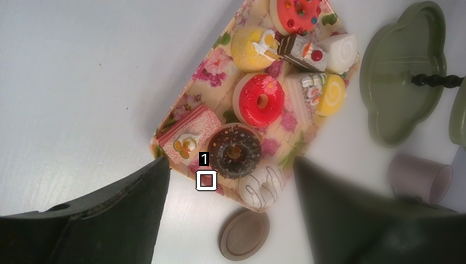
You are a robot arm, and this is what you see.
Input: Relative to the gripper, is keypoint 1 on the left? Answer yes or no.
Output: Yes.
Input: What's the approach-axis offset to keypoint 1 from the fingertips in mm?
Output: 65 mm.
